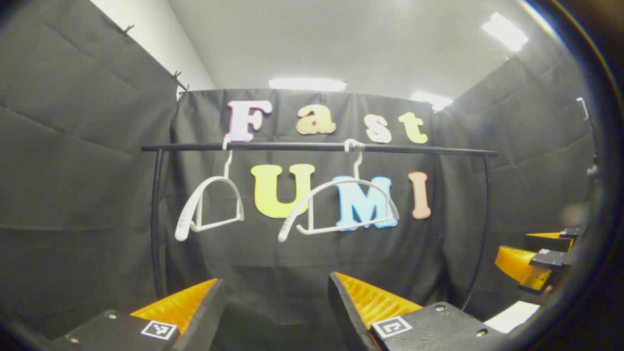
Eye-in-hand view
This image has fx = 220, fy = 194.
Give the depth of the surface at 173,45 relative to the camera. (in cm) 134.9 centimetres.
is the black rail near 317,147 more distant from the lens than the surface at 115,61 No.
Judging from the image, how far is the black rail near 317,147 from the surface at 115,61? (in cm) 109.2 centimetres.
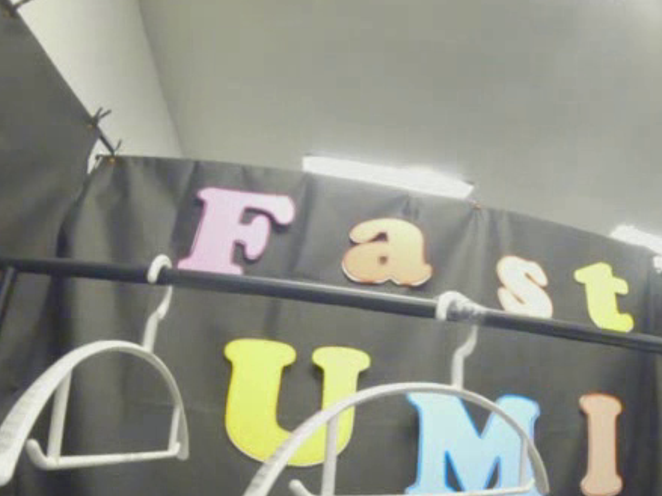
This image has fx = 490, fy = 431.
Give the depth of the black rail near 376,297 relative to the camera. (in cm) 41.3 centimetres.
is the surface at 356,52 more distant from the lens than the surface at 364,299 Yes.
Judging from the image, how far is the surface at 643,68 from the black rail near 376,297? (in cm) 211.9 centimetres.
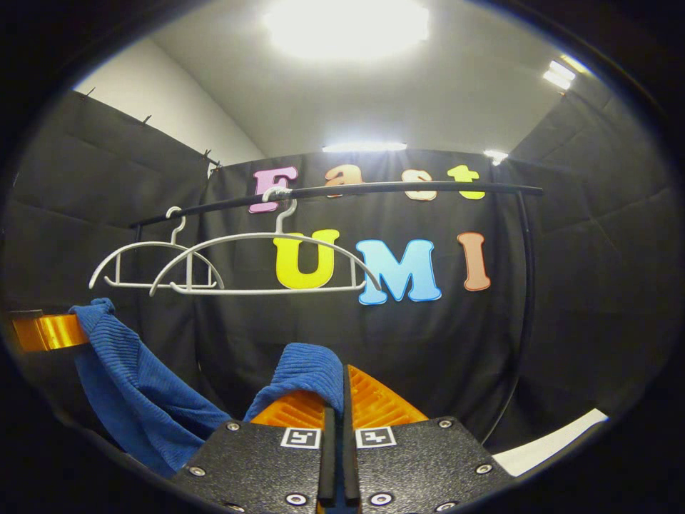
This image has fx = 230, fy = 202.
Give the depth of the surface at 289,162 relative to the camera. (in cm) 123.6 centimetres.
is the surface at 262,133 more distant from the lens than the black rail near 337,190 Yes.
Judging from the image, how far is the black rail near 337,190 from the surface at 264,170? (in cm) 109.6 centimetres.
